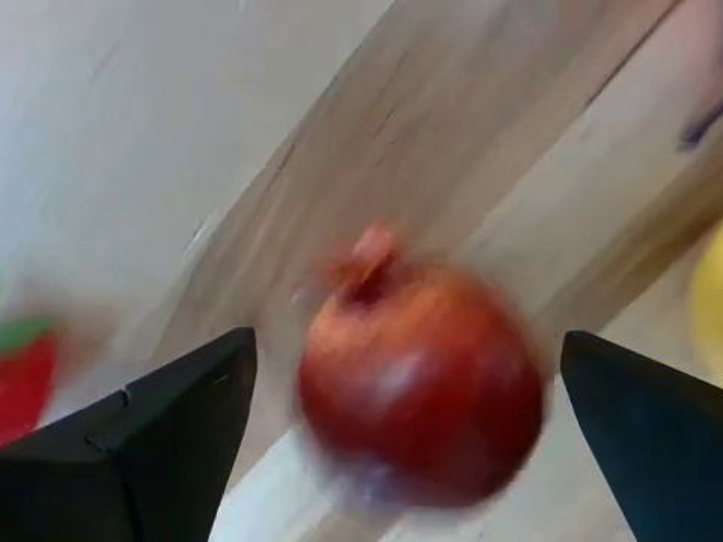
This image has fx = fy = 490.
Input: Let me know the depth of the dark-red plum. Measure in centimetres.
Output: The z-distance from the camera to the dark-red plum is 7.8 cm.
